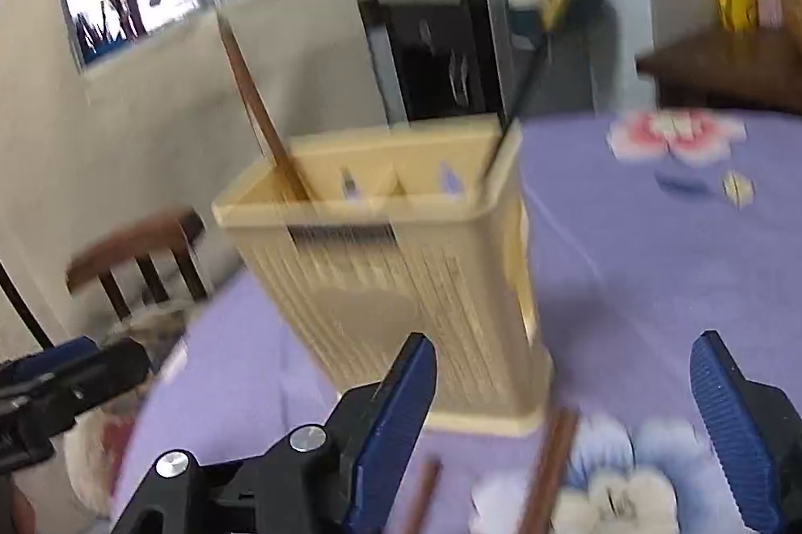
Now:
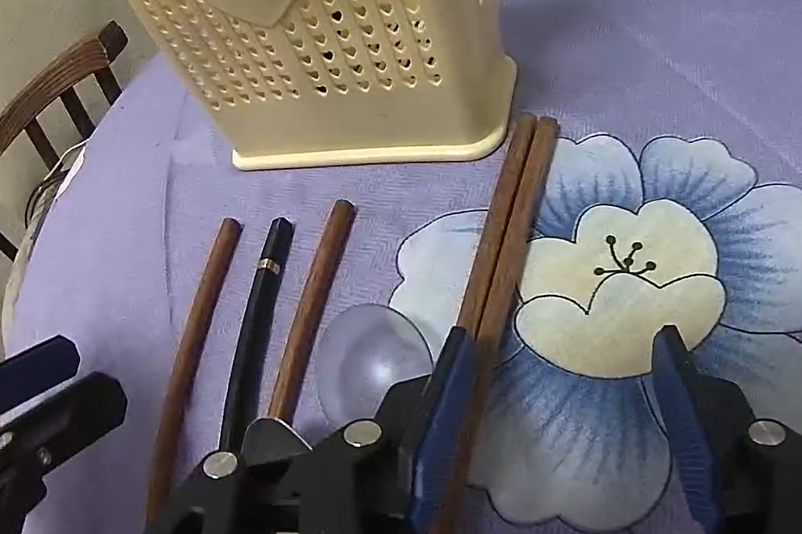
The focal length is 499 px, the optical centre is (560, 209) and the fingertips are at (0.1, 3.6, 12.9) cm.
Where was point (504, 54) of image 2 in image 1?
[543, 347]
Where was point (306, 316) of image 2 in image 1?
[410, 531]
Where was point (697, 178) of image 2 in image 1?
[671, 450]
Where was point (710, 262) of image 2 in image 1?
[672, 513]
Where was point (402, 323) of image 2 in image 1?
out of view
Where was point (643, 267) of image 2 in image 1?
[629, 513]
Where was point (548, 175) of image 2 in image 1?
[571, 449]
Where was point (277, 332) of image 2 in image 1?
out of view
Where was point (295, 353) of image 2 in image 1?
out of view
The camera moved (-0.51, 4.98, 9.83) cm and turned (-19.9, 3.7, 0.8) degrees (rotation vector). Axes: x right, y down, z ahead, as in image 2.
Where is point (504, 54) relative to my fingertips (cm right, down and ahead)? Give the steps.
Same point in image 1: (543, 347)
Lens distortion: too large to triangulate
Depth ≈ 20.9 cm
Right of the camera ≈ -2.4 cm
Down from the camera ≈ -6.8 cm
From the fingertips = (right, down, depth) - fingertips = (-2.4, -6.8, 20.9) - (0.1, 3.6, 12.9) = (-2.5, -10.4, 8.0) cm
Is that point where the fingertips would close? no
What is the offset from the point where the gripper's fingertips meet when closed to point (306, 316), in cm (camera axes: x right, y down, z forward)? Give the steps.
Same point in image 1: (410, 531)
Lens distortion: large, but it mostly cancels out here
Without the rotation = (410, 531) rotated by (19.9, -3.7, -0.8) degrees = (401, 329)
Parallax in x = 401 - 306 = 95 px
Pixels from centre = 401 - 560 = -159 px
Depth = (focal length · move right - pixels from centre · move ahead) / parallax = (499 · (-0.51) - (-159) · 9.83) / 95 = (-254.49 - (-1562.97)) / 95 = 1308.48 / 95 = 13.8 cm
Right of the camera ≈ -7.9 cm
Down from the camera ≈ 3.3 cm
From the fingertips = (right, down, depth) - fingertips = (-7.9, 3.3, 13.8) - (0.1, 3.6, 12.9) = (-8.0, -0.3, 0.9) cm
Is that point where the fingertips would close? no
